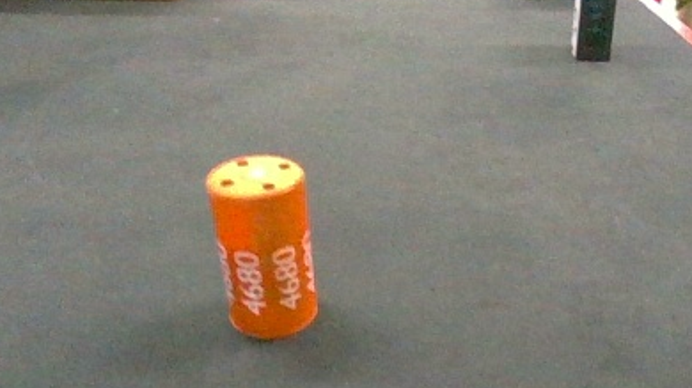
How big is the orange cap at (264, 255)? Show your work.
Real span: about 9.2 cm
Opposite edges: (252, 154), (275, 339)
Span in the image = sqrt((275 - 252)^2 + (339 - 154)^2) = 186 px
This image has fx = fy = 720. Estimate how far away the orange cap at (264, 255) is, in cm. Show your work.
Distance = focal length * real span / span in the image = 720 * 9.2 / 186 = 35.6 cm
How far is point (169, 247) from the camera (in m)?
0.44
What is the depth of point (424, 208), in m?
0.49
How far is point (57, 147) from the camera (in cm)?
58.0
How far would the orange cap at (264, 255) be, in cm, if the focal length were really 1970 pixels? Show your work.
Distance = focal length * real span / span in the image = 1970 * 9.2 / 186 = 97.4 cm
